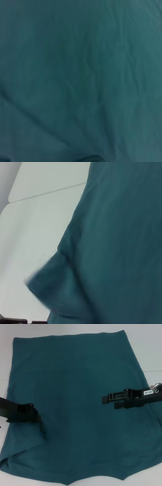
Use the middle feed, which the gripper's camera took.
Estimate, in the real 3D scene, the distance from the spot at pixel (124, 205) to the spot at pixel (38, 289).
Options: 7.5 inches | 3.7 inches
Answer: 7.5 inches
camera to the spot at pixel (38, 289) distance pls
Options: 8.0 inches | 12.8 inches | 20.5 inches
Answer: 20.5 inches
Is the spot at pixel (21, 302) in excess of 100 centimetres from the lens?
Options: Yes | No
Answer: No
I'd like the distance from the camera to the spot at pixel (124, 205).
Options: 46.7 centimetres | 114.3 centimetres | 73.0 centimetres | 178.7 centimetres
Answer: 46.7 centimetres
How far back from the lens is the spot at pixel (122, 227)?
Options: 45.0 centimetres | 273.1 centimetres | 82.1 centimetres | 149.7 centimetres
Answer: 45.0 centimetres
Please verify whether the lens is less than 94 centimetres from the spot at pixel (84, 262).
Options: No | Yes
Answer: Yes
